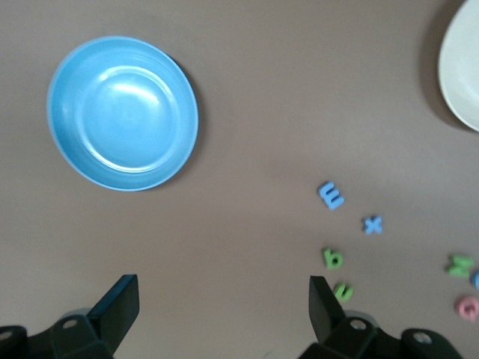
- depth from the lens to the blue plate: 15.5 inches
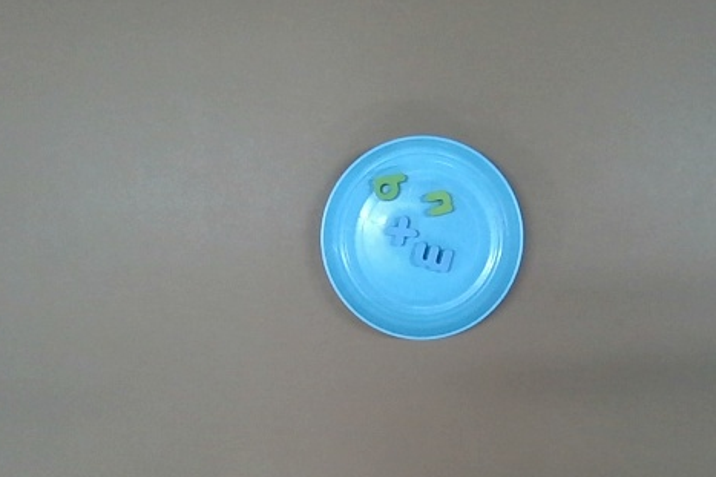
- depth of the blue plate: 23.6 inches
